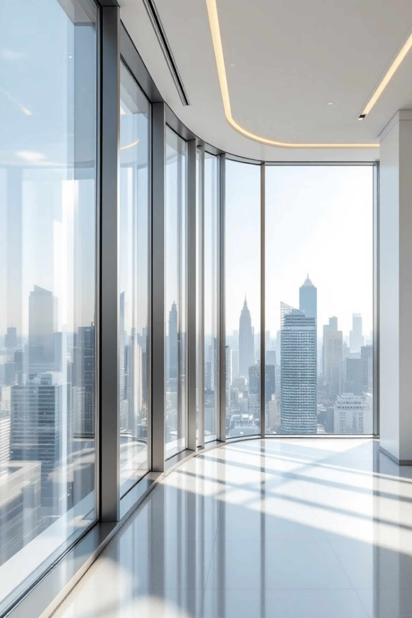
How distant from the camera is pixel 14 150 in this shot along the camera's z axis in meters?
2.74

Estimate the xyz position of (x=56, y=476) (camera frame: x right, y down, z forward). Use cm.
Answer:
(-86, 96, 333)

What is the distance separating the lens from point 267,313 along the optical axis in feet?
26.9

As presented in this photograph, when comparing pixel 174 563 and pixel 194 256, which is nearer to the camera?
pixel 174 563

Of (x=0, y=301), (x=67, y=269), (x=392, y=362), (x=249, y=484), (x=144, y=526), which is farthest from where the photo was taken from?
(x=392, y=362)

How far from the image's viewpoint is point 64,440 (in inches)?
137

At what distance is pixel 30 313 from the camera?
295cm

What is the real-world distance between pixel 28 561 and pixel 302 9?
4.03m

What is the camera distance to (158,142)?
5.78 meters

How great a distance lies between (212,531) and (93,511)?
2.86 ft

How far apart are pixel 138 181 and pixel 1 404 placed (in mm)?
3168

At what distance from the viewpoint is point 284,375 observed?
8211 millimetres

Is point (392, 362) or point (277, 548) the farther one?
point (392, 362)

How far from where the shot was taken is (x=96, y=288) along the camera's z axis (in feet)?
13.5

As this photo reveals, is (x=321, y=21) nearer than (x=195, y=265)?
Yes

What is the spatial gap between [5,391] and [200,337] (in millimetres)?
4682

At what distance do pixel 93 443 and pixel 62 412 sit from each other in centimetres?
70

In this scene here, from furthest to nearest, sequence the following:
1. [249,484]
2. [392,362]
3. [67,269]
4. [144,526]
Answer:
[392,362]
[249,484]
[144,526]
[67,269]

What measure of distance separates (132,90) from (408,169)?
317 centimetres

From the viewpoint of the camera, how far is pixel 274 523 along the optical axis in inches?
173

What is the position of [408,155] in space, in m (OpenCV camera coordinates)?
(2.24, -1.70, 6.39)

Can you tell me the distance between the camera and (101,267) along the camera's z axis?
417 cm

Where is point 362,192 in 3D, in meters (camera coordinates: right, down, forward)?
(2.22, -1.66, 8.20)
